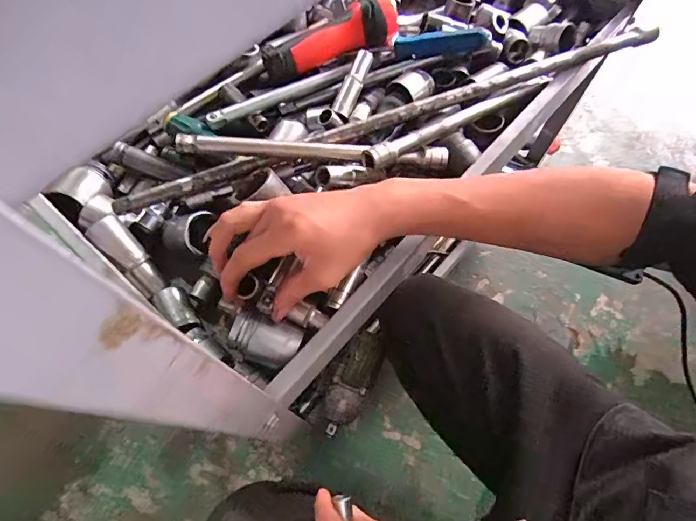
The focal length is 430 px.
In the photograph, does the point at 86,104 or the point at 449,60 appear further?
the point at 86,104

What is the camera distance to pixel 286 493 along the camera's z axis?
457 mm

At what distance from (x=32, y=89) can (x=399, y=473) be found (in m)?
0.86

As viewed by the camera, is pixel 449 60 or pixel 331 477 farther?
pixel 331 477

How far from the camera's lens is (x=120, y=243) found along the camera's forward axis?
1.234ft

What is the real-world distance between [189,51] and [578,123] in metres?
0.95

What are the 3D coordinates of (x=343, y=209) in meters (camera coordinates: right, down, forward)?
(-0.003, -0.037, 0.311)

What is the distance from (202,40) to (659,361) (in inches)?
38.15

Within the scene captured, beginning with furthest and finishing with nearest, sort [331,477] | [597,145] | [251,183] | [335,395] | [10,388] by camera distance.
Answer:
[597,145] → [10,388] → [331,477] → [335,395] → [251,183]

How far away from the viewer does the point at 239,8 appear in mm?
559

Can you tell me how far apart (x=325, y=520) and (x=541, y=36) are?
59.2cm

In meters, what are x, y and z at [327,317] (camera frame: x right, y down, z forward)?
(-0.017, 0.047, 0.352)

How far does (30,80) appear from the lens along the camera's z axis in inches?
26.50

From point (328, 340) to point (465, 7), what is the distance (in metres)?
0.45

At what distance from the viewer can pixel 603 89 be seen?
1.08m

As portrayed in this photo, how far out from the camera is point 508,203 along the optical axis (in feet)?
1.05

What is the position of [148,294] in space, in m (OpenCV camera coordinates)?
(-0.175, 0.030, 0.377)

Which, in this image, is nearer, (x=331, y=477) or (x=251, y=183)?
(x=251, y=183)

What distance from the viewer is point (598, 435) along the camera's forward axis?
439 millimetres

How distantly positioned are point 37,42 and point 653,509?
3.055 feet

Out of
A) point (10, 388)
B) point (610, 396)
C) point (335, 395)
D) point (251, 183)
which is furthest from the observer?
point (10, 388)

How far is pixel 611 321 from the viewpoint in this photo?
0.85 metres

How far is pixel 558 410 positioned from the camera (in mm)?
464
